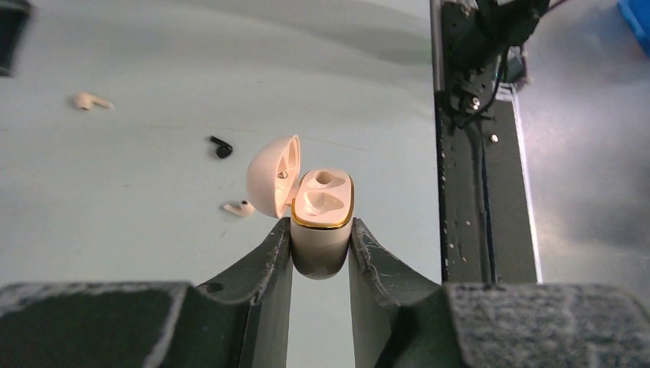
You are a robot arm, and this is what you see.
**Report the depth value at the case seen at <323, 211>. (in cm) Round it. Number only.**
12

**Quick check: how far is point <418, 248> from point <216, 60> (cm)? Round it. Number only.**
32

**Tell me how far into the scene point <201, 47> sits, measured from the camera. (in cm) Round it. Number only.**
40

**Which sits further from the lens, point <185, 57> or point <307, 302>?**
point <185, 57>

